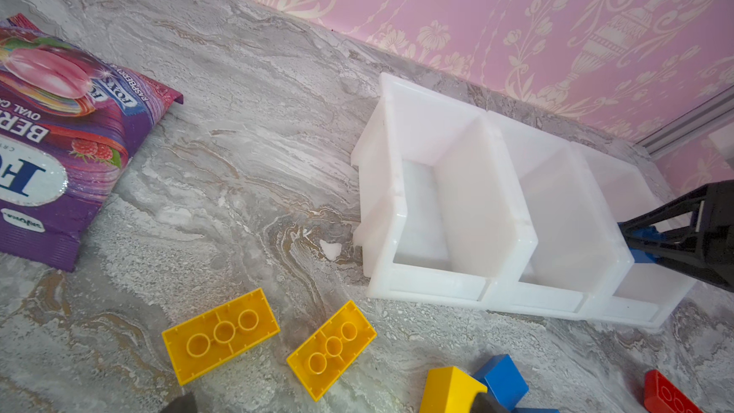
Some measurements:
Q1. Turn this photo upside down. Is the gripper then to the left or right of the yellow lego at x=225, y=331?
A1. Left

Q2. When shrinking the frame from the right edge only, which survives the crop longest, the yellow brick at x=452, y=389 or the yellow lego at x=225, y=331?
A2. The yellow lego

